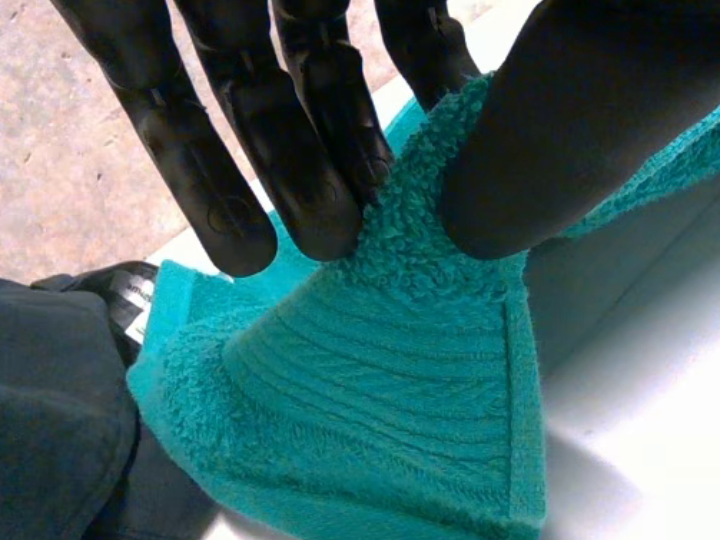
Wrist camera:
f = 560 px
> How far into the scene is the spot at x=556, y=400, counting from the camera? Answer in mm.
About 171 millimeters.
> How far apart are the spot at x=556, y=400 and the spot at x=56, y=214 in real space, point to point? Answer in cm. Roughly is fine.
About 58 centimeters.
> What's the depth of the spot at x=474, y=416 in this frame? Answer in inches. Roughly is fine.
About 5 inches.
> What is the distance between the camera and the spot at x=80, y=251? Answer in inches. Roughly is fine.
About 24 inches.
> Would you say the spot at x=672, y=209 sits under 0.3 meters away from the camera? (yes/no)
Yes.
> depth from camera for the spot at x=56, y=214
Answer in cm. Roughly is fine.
About 60 centimeters.
